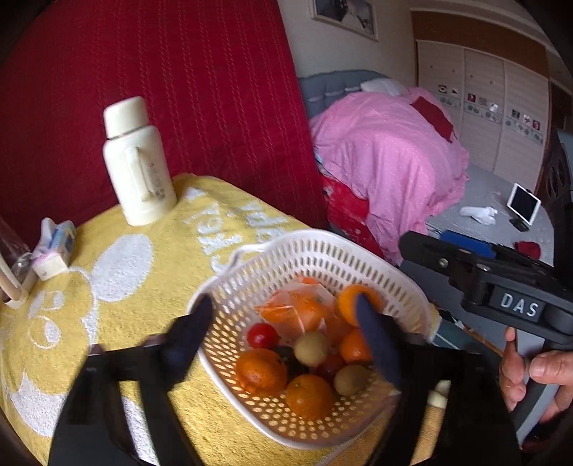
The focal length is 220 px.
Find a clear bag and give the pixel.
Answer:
[297, 312]

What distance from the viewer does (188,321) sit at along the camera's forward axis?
0.283 feet

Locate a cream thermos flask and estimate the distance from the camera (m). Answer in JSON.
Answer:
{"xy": [138, 161], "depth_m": 0.284}

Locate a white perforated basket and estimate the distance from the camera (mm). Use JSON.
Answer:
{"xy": [315, 251], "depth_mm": 231}

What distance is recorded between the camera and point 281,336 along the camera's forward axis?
0.191m

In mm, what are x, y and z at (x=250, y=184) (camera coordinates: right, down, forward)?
(-160, -243, 1010)

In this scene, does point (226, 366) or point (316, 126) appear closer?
point (226, 366)

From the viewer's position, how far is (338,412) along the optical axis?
12.5 centimetres

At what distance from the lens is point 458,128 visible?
2.205 metres

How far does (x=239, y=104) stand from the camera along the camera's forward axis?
0.872 m

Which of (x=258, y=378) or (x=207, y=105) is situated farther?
(x=207, y=105)

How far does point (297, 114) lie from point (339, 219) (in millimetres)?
647

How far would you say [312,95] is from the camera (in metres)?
1.270

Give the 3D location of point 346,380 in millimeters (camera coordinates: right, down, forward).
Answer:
(47, 110, 137)

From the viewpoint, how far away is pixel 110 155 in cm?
28.5

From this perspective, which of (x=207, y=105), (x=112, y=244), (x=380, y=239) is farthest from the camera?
(x=380, y=239)

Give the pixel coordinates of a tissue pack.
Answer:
[54,247]

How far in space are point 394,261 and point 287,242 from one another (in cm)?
94.6

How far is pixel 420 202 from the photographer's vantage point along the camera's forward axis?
85.1 cm

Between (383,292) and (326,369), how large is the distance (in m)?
0.088

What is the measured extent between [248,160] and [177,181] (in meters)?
0.535
